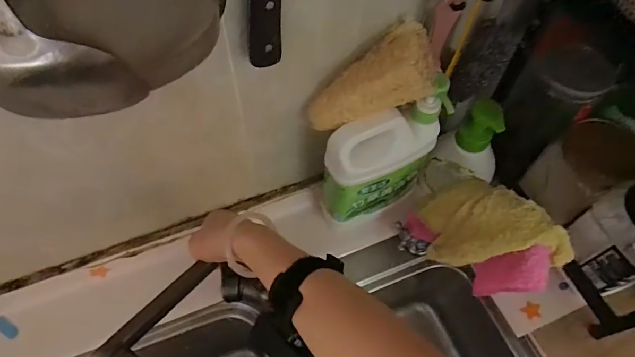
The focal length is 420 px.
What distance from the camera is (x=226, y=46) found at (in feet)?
1.26

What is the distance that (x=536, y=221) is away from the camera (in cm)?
42.0

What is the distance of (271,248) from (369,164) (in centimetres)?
17.0

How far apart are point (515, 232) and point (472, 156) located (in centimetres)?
16.9

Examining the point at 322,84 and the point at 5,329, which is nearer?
the point at 322,84

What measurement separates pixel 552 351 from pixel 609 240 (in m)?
0.17

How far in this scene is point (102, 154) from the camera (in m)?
0.42

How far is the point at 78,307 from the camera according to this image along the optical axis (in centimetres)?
61.4

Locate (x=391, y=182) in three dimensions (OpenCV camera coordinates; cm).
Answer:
(9.7, 0.5, 54.9)

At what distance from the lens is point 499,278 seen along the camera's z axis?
19.29 inches

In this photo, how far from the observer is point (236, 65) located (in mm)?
409

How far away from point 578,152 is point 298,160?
37.1cm

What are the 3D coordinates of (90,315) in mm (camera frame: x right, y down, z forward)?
(-337, 204, 620)

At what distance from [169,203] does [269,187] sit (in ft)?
0.46

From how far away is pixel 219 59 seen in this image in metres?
0.40

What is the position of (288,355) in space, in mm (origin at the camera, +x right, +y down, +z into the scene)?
(-25, 150, 353)

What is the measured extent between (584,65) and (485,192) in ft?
0.76

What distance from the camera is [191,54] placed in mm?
304

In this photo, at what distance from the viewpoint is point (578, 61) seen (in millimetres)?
536

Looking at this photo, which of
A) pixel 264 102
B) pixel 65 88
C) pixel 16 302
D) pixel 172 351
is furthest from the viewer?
pixel 172 351

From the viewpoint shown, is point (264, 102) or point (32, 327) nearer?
point (264, 102)

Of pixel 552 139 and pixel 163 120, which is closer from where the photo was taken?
pixel 163 120

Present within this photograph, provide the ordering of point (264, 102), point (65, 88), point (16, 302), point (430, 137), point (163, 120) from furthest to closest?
point (16, 302) → point (430, 137) → point (264, 102) → point (163, 120) → point (65, 88)
